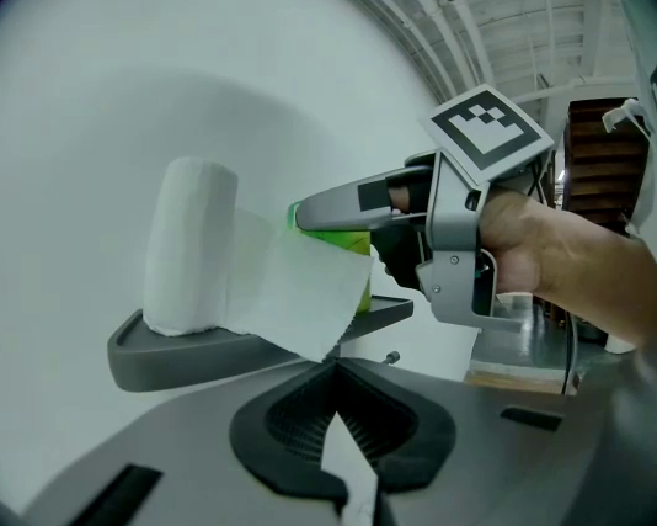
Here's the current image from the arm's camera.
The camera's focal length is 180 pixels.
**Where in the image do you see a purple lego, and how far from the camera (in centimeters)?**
no purple lego in this image

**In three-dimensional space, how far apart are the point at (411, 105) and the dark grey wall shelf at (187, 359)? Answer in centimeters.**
90.8

